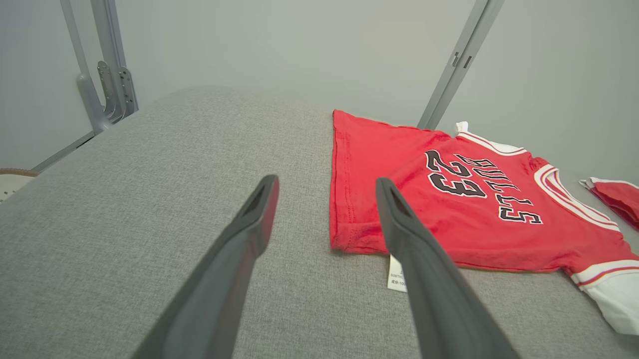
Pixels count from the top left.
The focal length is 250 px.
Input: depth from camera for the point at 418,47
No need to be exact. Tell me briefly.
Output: Approximately 628 millimetres.
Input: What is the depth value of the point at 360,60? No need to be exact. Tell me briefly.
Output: The camera is 655 millimetres from the point at 360,60.
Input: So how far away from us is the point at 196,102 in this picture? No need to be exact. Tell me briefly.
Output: Maybe 383 millimetres.
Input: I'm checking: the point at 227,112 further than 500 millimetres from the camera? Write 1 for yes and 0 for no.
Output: 0
